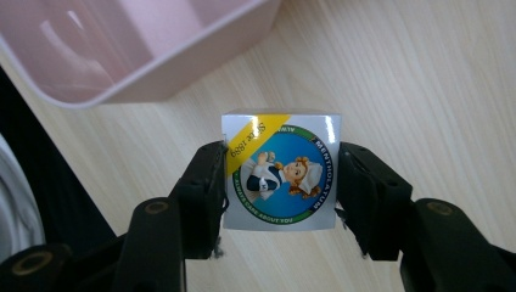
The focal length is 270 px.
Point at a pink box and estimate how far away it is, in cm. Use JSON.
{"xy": [95, 51], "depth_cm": 25.2}
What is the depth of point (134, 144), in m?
0.27
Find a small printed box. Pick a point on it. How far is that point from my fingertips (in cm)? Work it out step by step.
Where the fingertips would meet: at (278, 161), depth ≈ 11.2 cm
Small printed box: at (281, 156), depth ≈ 9.7 cm
Ahead = object depth - fingertip depth = 9.7 - 11.2 = -1.5 cm
Right of the fingertips ≈ 0.0 cm
Down from the fingertips ≈ -0.3 cm
Straight-line distance = √(ahead² + right² + down²) = √((-1.5)² + 0.0² + (-0.3)²) = 1.5 cm
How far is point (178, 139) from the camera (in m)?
0.27
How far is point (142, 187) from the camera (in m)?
0.28
